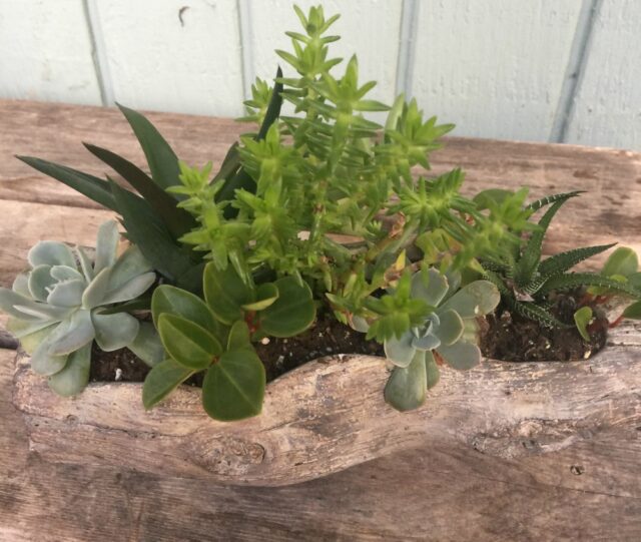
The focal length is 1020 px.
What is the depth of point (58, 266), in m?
0.62
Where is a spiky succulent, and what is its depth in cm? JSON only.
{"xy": [549, 272], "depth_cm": 63.8}
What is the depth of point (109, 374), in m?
0.64
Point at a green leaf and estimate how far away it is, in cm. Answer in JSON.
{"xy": [148, 191], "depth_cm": 57.7}
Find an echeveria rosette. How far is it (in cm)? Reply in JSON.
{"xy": [437, 336], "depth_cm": 59.2}
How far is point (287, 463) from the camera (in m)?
0.64
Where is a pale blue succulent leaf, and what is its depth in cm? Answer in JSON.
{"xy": [408, 385], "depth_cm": 60.5}
